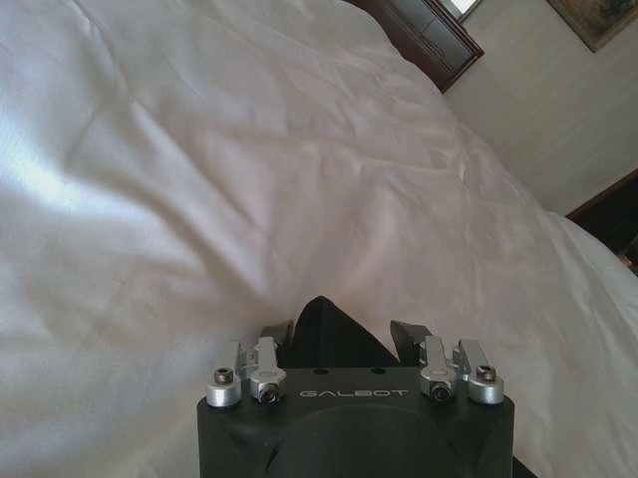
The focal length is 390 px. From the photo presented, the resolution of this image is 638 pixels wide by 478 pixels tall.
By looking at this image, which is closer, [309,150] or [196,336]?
[196,336]

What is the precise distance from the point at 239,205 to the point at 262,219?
0.050 feet

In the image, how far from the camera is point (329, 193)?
0.29m

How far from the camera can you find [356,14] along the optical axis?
1.11 m

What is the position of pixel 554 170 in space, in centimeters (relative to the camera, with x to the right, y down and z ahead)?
(193.5, -61.0, 322.3)

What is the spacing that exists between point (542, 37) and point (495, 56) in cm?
32.3

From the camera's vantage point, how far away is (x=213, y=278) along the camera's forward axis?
0.588 feet

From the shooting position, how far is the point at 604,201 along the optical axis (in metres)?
3.12

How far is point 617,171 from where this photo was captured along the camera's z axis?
10.234 feet

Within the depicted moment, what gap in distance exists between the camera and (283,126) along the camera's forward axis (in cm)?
31.7

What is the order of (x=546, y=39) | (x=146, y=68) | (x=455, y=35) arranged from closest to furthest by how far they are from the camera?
1. (x=146, y=68)
2. (x=455, y=35)
3. (x=546, y=39)

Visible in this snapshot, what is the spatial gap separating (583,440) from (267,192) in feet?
1.18

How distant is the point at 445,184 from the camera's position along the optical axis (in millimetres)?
555

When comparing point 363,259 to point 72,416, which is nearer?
point 72,416

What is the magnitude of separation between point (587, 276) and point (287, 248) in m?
0.95

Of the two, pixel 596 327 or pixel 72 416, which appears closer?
pixel 72 416

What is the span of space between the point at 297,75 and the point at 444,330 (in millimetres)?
293

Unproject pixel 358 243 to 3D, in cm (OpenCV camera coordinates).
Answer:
(2.7, -0.1, 27.9)

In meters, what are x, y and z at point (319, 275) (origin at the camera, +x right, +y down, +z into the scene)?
(-0.001, 0.018, 0.233)

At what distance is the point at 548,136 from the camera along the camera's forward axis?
3123 mm

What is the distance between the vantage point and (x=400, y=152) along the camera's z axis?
20.42 inches

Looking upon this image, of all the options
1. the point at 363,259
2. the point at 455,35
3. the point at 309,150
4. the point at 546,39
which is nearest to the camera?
the point at 363,259

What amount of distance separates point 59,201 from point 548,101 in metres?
3.58
